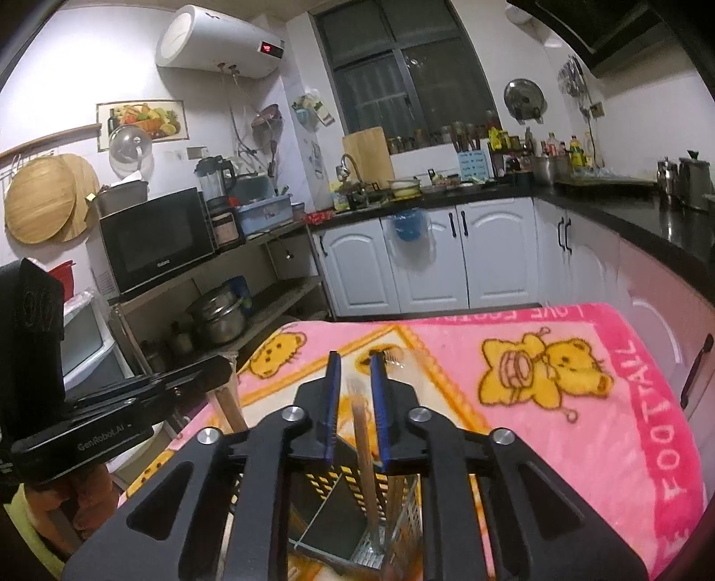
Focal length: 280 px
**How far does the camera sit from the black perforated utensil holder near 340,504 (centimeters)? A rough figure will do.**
17 centimeters

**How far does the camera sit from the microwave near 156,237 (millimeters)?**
724 millimeters

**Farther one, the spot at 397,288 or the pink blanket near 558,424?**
the spot at 397,288

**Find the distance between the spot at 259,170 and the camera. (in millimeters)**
1701 millimeters

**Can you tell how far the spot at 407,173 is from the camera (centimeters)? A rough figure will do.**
177 centimeters

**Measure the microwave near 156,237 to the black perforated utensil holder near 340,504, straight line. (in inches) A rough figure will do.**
36 inches

